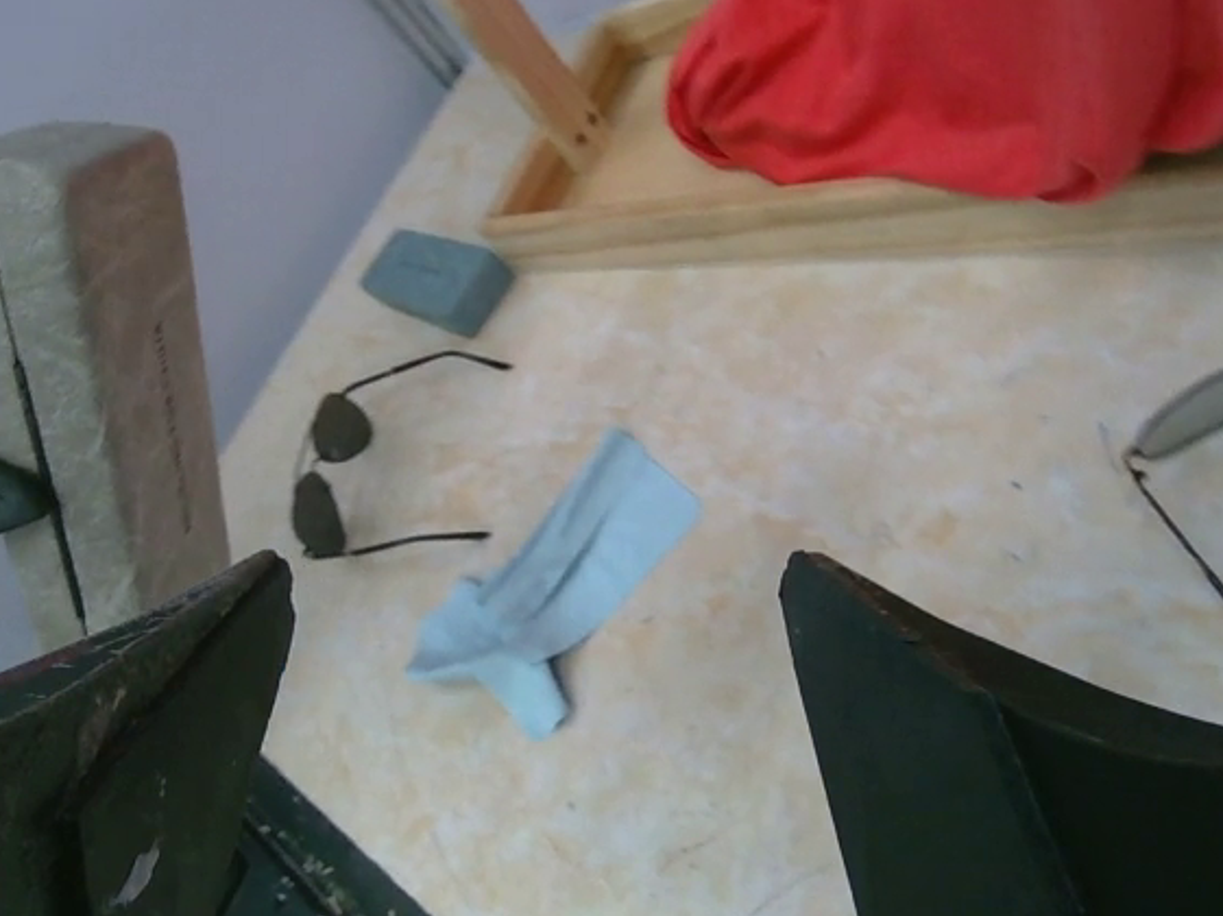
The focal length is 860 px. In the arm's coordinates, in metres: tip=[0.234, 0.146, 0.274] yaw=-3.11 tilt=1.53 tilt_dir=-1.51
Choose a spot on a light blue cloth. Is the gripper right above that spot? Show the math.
Light blue cloth: at (500, 631)
Going straight down, the gripper lands at: (936, 854)
Error right in the image ≈ -0.211 m
Error up in the image ≈ 0.148 m
Image right, in the arm's axes = (cos(yaw), sin(yaw)) = (cos(-3.11), sin(-3.11)) = (-1.000, -0.032)
Image up, in the arm's axes = (-sin(yaw), cos(yaw)) = (0.032, -1.000)
Move = error right × image right + error up × image up = -0.211 × (-1.000, -0.032) + 0.148 × (0.032, -1.000) = (0.216, -0.141) m
Goal = tip + move = (0.234, 0.146) + (0.216, -0.141) = (0.450, 0.005) m
Length of the move = √(0.216² + (-0.141)²) = 0.258 m
Lined up (within 0.02 m)? 0.258 ≥ 0.02, so no
